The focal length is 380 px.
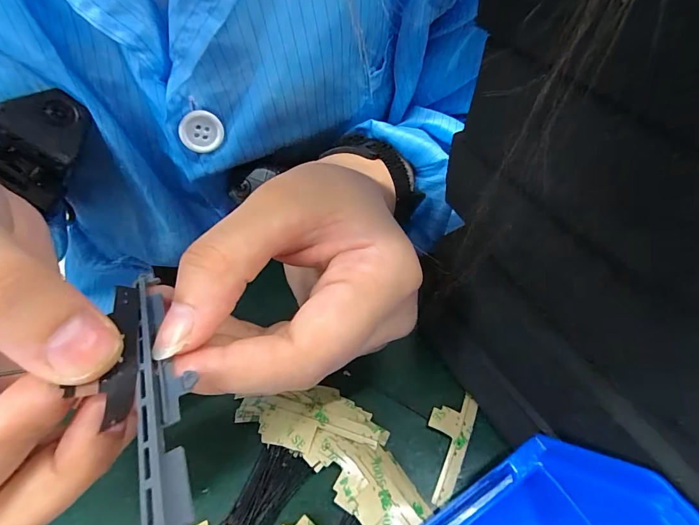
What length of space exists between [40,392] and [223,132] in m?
0.14

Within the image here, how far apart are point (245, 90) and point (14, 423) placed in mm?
151

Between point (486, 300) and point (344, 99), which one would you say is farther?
point (344, 99)

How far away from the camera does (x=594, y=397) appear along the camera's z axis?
0.12m

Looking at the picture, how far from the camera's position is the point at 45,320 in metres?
0.09

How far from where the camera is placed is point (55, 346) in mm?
90

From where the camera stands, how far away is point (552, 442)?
13.3 centimetres

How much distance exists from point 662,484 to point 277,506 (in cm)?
13.4

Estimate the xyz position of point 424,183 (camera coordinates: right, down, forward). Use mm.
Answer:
(43, -46, 217)

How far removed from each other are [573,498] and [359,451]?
8.2 cm

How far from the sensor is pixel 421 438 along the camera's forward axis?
6.93 inches

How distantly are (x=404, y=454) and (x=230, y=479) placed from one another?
0.08 meters

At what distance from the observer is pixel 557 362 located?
13.3 cm

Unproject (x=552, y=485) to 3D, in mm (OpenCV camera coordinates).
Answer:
(72, 79, 133)

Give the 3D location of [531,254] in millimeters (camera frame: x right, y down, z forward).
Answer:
(66, -3, 135)

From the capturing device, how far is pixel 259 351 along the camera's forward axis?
4.19 inches

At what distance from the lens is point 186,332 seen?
0.10m

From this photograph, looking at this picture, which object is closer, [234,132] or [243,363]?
[243,363]

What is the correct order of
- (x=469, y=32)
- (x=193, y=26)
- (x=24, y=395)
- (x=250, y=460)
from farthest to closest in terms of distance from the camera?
(x=469, y=32)
(x=250, y=460)
(x=193, y=26)
(x=24, y=395)

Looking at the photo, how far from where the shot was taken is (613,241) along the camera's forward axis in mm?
104

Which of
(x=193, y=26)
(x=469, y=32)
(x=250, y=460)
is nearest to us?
(x=193, y=26)

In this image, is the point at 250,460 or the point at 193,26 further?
the point at 250,460

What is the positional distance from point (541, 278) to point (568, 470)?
0.217ft
